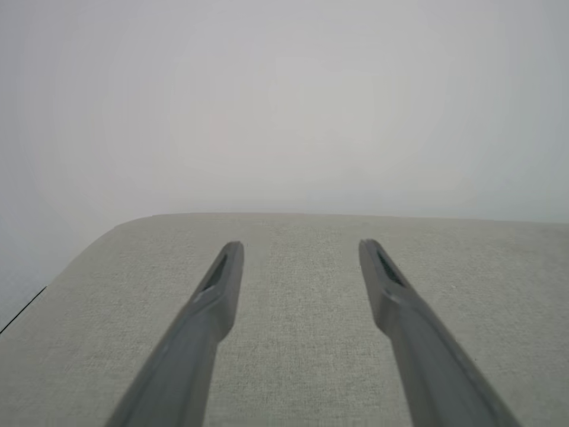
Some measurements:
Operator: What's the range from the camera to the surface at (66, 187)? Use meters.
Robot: That's 0.581 meters.
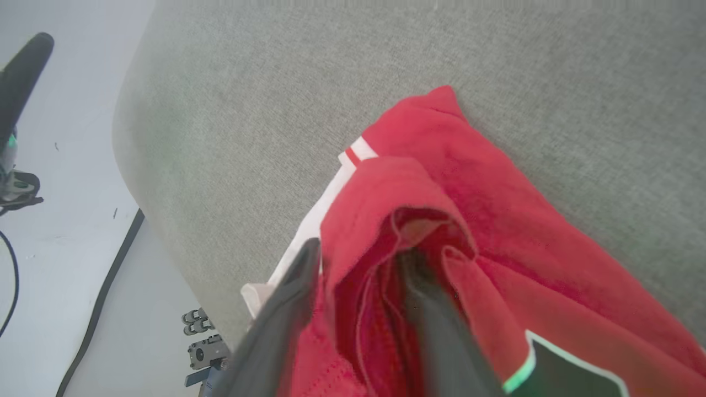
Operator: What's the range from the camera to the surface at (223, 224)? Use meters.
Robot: That's 0.229 meters.
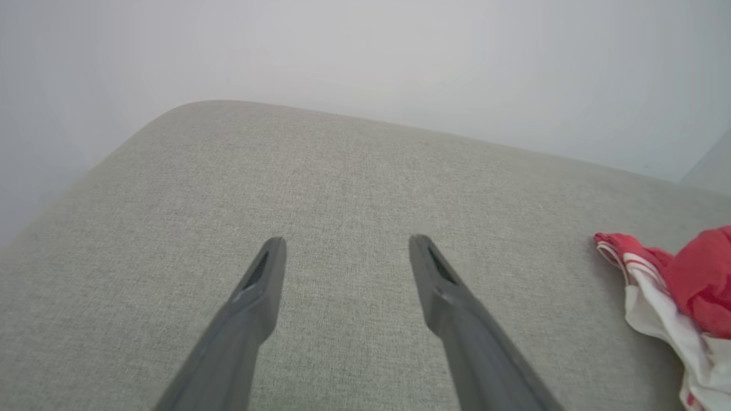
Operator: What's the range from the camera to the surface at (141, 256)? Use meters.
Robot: That's 0.209 meters.
